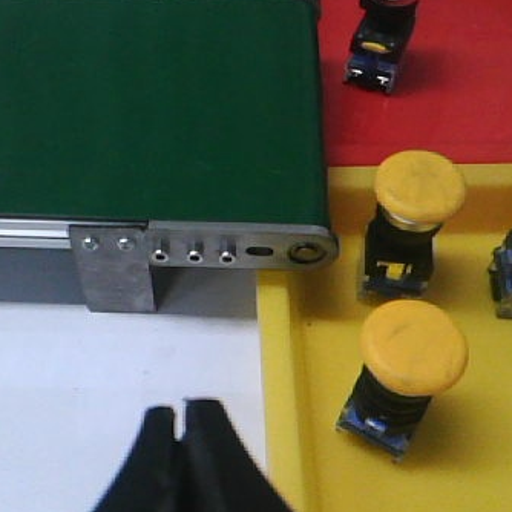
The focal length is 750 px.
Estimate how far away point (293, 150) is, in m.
0.34
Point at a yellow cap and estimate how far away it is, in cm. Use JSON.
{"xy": [413, 347], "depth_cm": 27.2}
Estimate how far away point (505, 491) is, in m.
0.32
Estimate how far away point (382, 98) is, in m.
0.45
